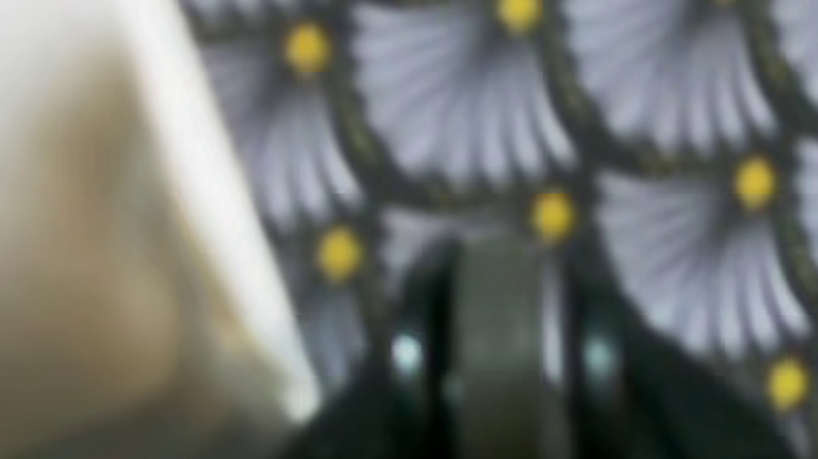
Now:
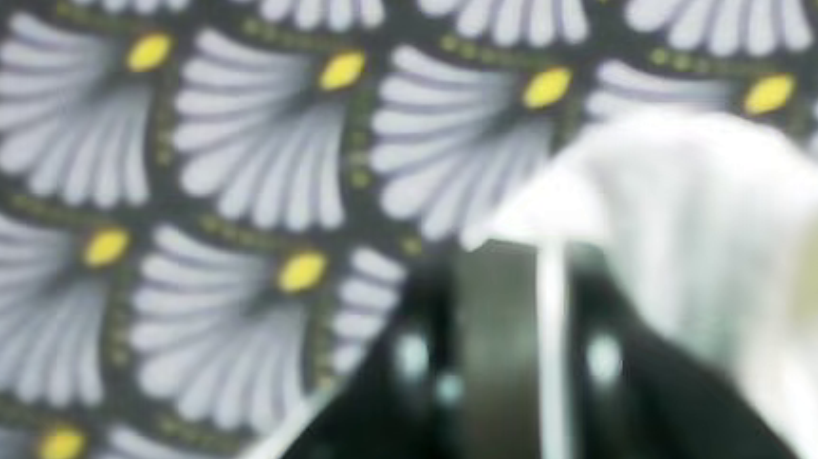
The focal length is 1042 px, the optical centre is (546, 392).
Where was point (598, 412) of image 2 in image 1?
on the gripper
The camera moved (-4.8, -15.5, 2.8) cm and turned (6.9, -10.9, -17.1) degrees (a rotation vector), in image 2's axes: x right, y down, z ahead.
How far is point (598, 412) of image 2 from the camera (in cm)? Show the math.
Same point in image 1: it moves with the camera, so can't triangulate
Depth by eye ≈ 9.5 cm
